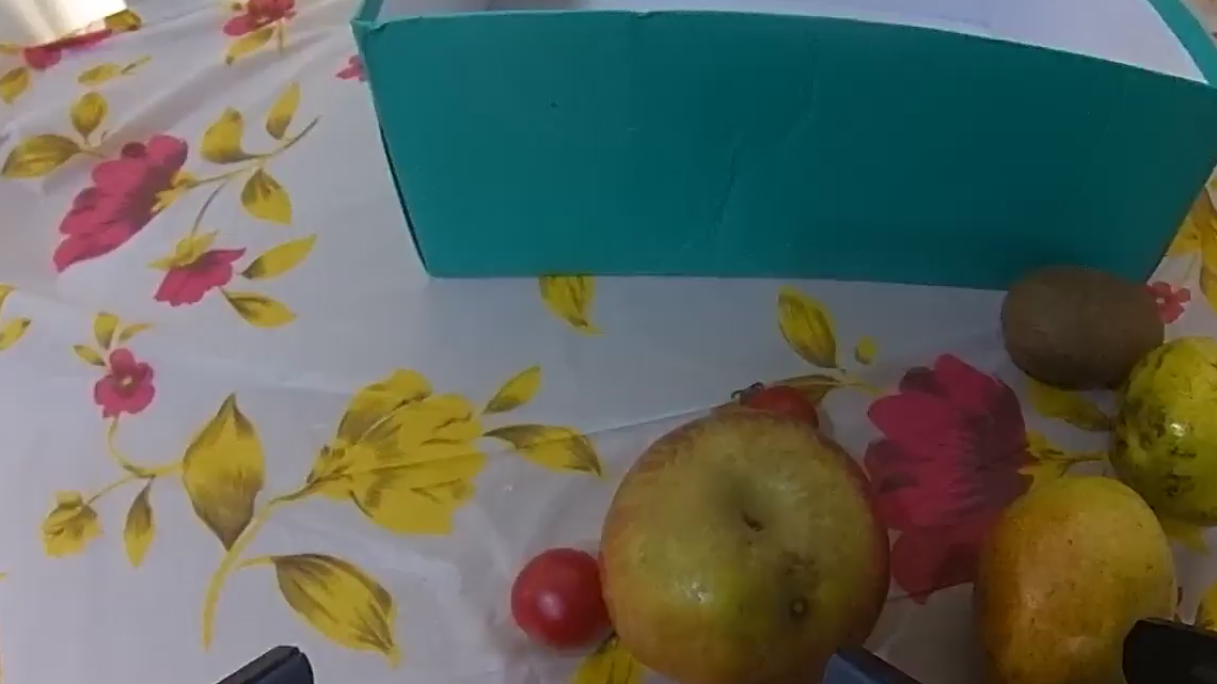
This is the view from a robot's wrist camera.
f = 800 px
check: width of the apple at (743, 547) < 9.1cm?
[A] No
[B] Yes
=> [B]
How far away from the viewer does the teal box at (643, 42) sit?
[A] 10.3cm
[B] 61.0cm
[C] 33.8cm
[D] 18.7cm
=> [D]
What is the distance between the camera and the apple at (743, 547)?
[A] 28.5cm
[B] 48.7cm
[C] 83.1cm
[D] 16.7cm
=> [D]
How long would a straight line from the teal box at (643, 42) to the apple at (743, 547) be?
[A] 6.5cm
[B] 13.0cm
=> [B]
